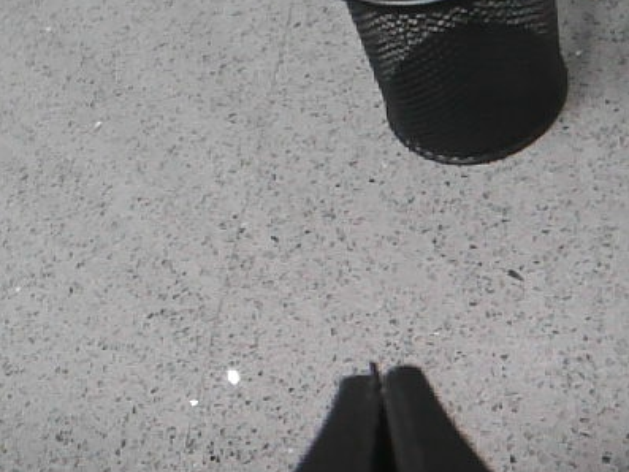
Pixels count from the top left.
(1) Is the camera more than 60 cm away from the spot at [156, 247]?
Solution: no
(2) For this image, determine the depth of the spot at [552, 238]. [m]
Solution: 0.295 m
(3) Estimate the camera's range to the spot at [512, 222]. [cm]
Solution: 30.4 cm
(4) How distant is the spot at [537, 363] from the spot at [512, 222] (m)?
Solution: 0.060 m
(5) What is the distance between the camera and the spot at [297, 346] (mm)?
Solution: 308 mm
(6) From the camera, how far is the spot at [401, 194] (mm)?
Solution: 329 mm
